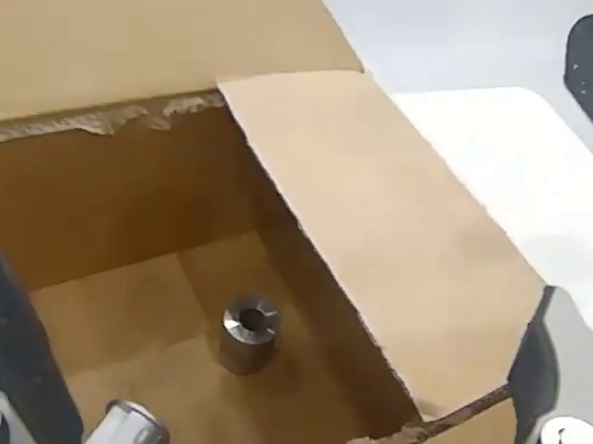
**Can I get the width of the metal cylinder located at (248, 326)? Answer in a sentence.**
I'd estimate 4cm.

